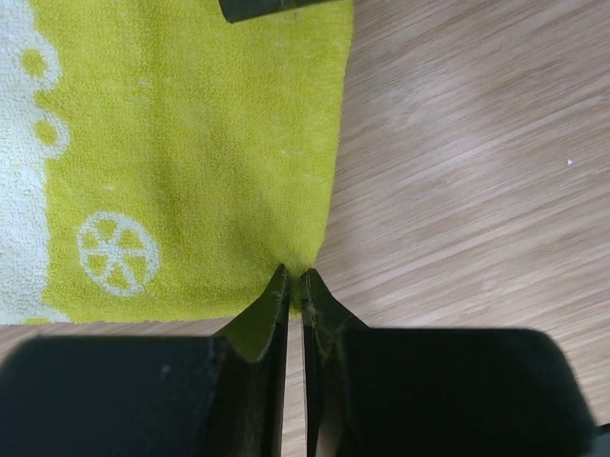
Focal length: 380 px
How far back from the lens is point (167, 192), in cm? I'd estimate 12.8cm.
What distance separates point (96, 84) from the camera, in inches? 4.5in or so.
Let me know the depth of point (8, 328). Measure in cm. Point (8, 328) sits about 16.2cm away.
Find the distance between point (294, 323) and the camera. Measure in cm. 16.2cm or so.
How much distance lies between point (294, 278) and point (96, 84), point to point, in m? Around 0.092m.
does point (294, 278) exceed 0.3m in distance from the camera No
